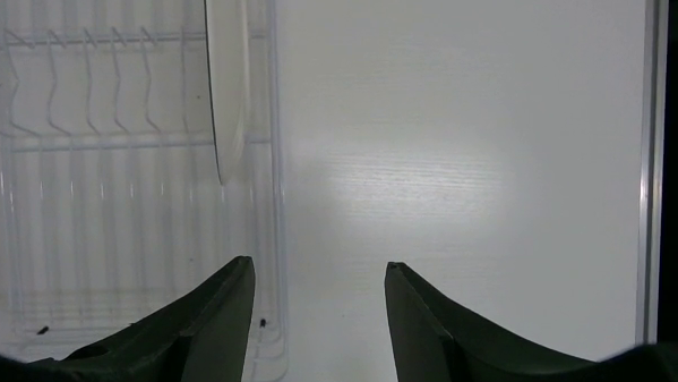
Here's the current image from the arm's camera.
Q1. Along the approach vector, what's the offset from the TCP to the rack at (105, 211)? Use cm. A rough figure will do.
A1. 22 centimetres

Q2. The rack, left or right of the fingertips, and how much? Use cm. A rough figure will do.
A2. 23 centimetres to the left

